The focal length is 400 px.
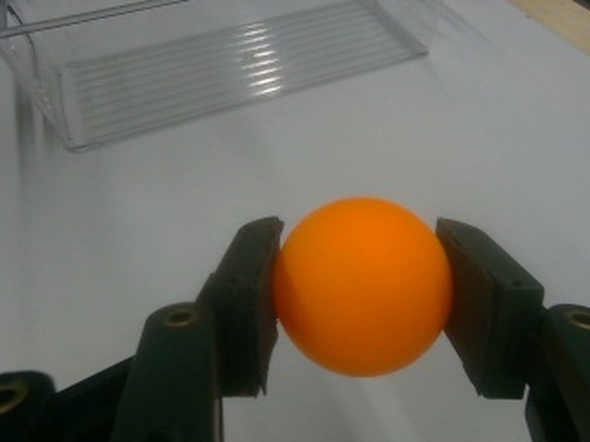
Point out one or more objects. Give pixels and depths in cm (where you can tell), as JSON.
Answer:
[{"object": "clear plastic tray", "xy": [209, 69]}, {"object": "orange ball", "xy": [364, 284], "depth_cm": 6.8}]

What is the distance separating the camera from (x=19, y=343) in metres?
0.177

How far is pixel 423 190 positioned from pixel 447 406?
0.110 metres

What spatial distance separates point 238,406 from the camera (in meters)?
0.158

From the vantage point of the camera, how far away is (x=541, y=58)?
0.284 metres

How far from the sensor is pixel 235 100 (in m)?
0.262

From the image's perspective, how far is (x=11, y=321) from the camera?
0.183 meters

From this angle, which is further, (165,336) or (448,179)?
(448,179)

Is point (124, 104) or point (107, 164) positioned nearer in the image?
point (107, 164)

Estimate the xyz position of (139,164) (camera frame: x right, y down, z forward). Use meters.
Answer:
(-0.088, -0.032, 0.234)

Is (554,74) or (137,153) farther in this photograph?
(554,74)

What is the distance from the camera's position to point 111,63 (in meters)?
0.288

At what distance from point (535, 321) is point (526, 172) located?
0.608 feet

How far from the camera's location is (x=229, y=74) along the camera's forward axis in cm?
27.8

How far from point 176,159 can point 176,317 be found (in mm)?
180

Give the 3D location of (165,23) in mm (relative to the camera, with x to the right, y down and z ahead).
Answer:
(-96, -147, 303)

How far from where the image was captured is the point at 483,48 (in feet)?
0.960

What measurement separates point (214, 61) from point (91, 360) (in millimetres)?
207
